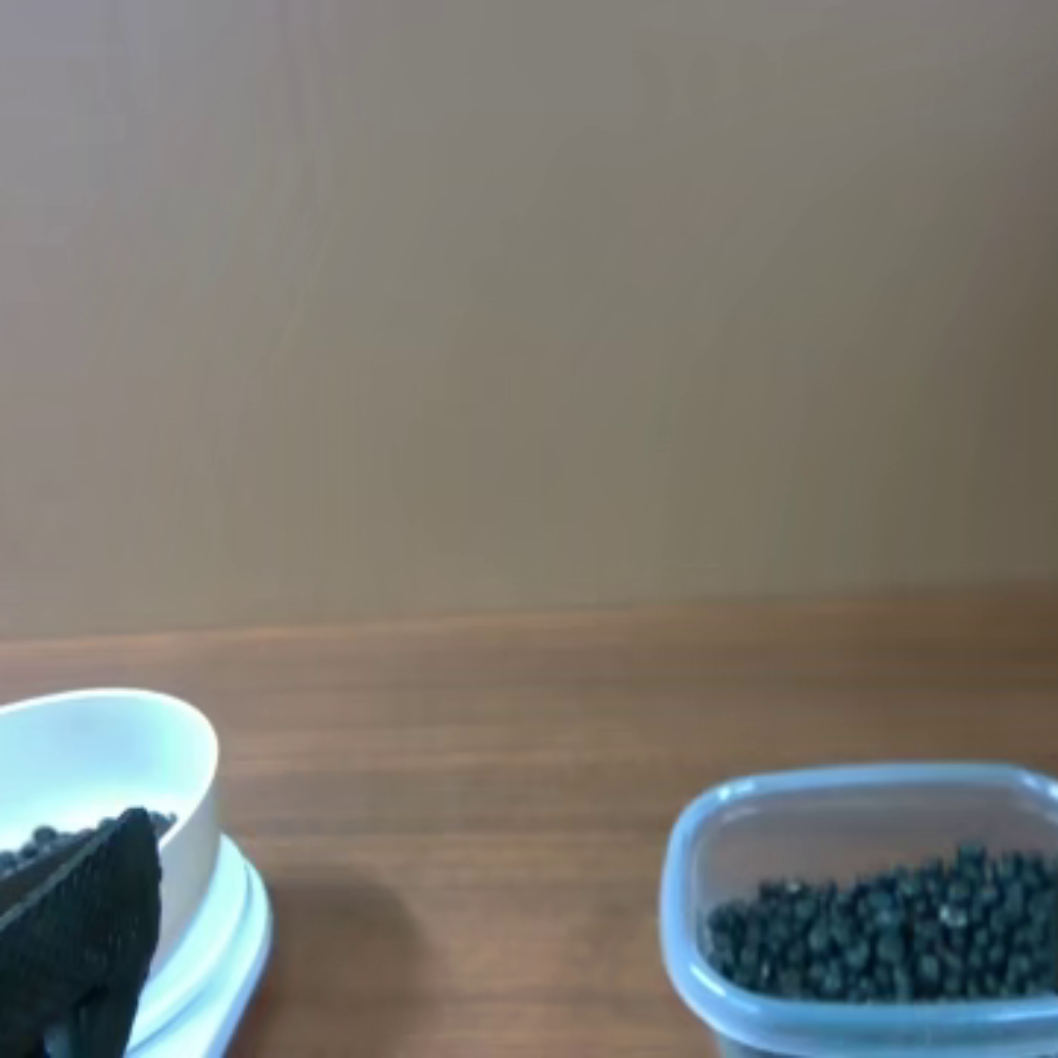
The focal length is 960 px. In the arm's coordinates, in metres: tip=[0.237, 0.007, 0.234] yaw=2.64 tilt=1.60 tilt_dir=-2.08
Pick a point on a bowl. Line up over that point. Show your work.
Bowl: pixel (60, 759)
Going straight down, the gripper lands: below the picture
Gap right in the picture ≈ -0.269 m
Gap up in the picture ≈ 0.274 m
Picture right, in the arm's axes = (cos(yaw), sin(yaw)) = (cos(2.64), sin(2.64)) = (-0.877, 0.481)
Picture up, in the arm's axes = (-sin(yaw), cos(yaw)) = (-0.481, -0.877)
Move = gap right · picture right + gap up · picture up = -0.269 · (-0.877, 0.481) + 0.274 · (-0.481, -0.877) = (0.104, -0.370) m
Target = tip + move = (0.237, 0.007) + (0.104, -0.370) = (0.341, -0.363) m
Length of the move = √(0.104² + (-0.370)²) = 0.384 m
Lined up before moving (within 0.02 m)? 0.384 ≥ 0.02, so no
